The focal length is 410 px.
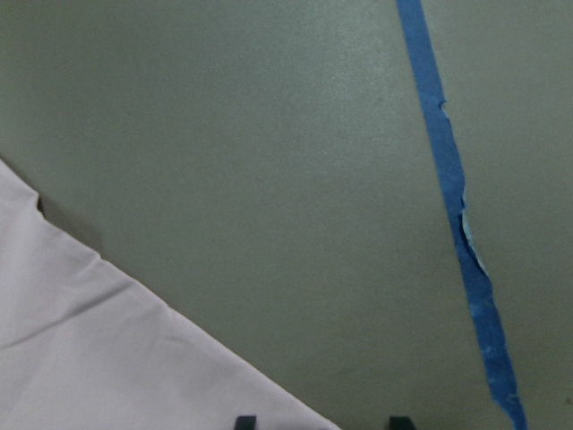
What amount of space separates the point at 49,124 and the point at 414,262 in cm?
17.1

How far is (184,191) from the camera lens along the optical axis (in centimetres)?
17.7

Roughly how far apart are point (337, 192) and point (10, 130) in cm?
15.2

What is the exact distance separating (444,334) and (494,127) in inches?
3.32

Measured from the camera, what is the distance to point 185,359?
0.167 m

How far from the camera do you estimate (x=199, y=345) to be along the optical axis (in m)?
0.167

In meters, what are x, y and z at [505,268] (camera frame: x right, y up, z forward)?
(0.084, -0.021, 0.159)

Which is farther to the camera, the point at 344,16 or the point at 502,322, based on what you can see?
the point at 344,16

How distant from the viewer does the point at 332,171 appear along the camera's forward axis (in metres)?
0.171

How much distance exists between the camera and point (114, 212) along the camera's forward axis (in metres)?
0.179

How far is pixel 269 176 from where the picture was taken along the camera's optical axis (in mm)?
174

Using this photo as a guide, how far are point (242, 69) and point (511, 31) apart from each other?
114 millimetres

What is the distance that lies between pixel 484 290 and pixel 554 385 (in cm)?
4.1

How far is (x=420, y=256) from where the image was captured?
0.534 feet

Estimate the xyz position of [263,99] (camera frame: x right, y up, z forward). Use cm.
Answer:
(-1.0, 4.9, 17.8)

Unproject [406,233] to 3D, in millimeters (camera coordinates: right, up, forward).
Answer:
(47, -8, 165)

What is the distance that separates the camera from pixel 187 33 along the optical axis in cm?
18.7

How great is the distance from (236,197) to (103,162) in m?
0.062

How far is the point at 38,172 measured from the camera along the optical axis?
0.185 meters
